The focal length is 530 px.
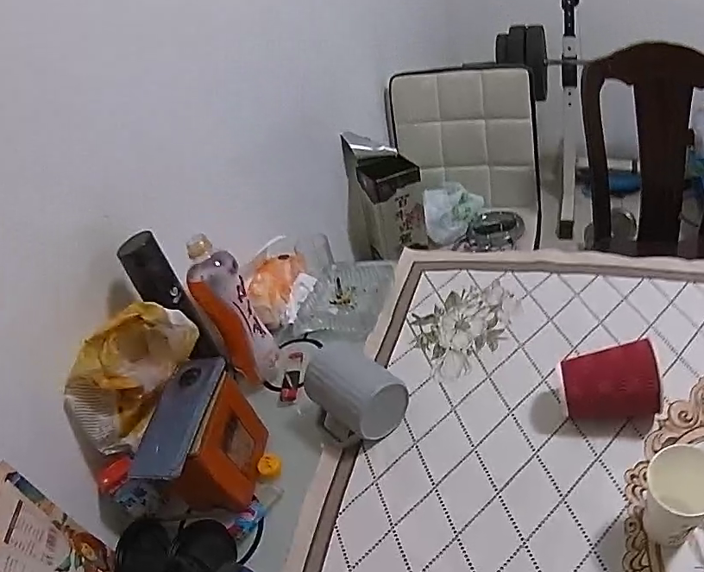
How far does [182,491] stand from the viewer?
55.3 centimetres

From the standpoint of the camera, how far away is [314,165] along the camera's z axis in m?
1.120

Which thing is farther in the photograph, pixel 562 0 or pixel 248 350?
pixel 562 0

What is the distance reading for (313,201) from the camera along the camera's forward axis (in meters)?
1.125

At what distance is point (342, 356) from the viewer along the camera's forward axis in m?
0.595

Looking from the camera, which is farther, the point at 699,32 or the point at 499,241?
the point at 699,32

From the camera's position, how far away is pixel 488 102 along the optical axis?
136.0 centimetres

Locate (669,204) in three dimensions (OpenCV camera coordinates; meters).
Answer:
(0.781, -0.248, 1.169)

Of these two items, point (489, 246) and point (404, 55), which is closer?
point (489, 246)

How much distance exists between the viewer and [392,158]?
1.254 metres

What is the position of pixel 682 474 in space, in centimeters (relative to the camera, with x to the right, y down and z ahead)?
(27.8, 15.3, 36.4)

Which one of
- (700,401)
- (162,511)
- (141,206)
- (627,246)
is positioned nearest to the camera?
(700,401)

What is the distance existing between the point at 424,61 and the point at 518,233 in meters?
0.814

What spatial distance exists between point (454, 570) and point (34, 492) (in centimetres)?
46.1

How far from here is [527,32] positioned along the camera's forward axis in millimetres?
1760

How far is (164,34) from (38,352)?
0.460 m

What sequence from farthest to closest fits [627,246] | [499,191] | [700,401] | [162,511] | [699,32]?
[699,32], [499,191], [627,246], [162,511], [700,401]

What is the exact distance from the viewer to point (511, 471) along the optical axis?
1.651 ft

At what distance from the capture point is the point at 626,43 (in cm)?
187.7

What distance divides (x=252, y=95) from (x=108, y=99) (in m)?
0.330

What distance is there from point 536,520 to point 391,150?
99.9 centimetres

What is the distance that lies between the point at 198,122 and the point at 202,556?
0.605 metres

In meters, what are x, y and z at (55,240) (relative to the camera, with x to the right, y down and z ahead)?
(-0.349, -0.072, 0.553)
